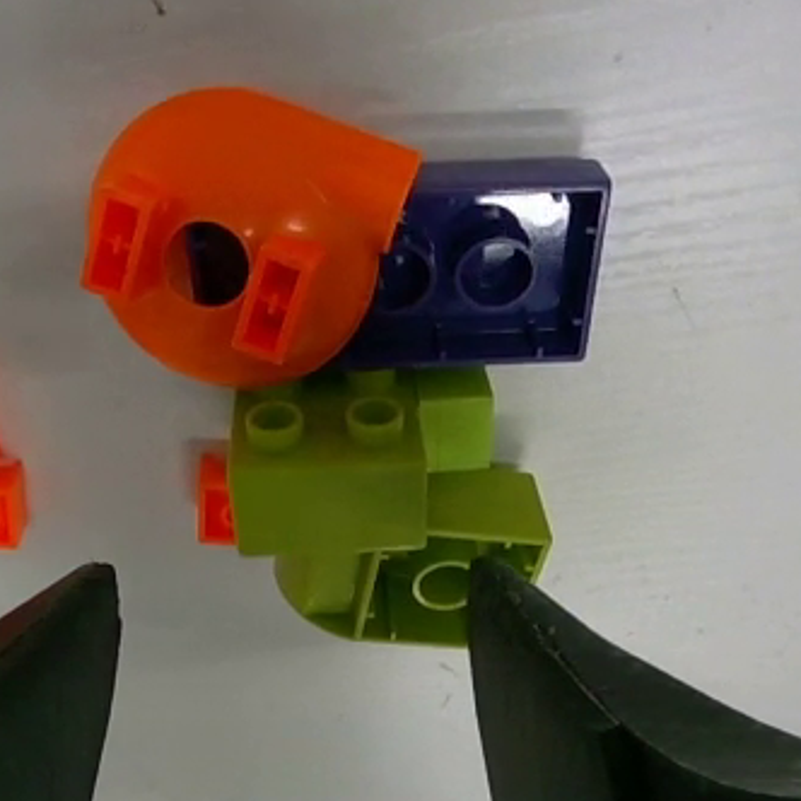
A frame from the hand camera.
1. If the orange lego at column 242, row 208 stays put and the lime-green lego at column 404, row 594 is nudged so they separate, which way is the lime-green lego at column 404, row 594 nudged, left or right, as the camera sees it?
Right.
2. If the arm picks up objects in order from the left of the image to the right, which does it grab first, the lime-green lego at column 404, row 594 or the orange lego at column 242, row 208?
The orange lego.
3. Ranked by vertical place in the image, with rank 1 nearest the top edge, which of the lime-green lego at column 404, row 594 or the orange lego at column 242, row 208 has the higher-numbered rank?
The lime-green lego.
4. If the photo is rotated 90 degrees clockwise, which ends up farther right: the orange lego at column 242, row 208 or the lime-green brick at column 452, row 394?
The orange lego.
